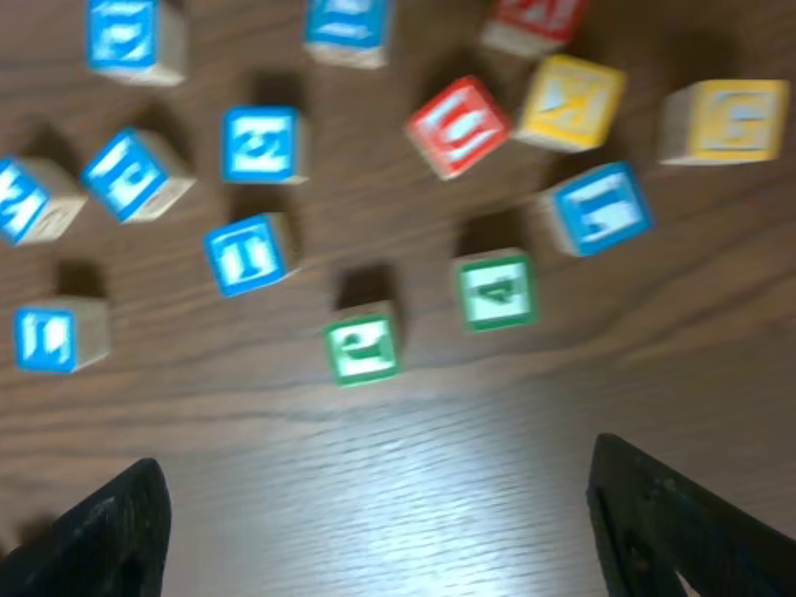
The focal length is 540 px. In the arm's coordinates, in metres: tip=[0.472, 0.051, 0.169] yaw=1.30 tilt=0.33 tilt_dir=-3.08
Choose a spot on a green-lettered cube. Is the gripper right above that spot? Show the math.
Green-lettered cube: at (495, 274)
Spot straight below the gripper: (403, 326)
Gap right in the image ≈ 0.039 m
Gap up in the image ≈ 0.028 m
Image right, in the arm's axes = (cos(yaw), sin(yaw)) = (cos(1.30), sin(1.30)) = (0.267, 0.964)
Image up, in the arm's axes = (-sin(yaw), cos(yaw)) = (-0.964, 0.267)
Move = gap right * image right + gap up * image up = 0.039 * (0.267, 0.964) + 0.028 * (-0.964, 0.267) = (-0.017, 0.045) m
New position = tip + move = (0.472, 0.051) + (-0.017, 0.045) = (0.455, 0.096) m
Distance to move = sqrt((-0.017)^2 + 0.045^2) = 0.048 m
Lined up (within 0.02 m)? 0.048 >= 0.02, so no
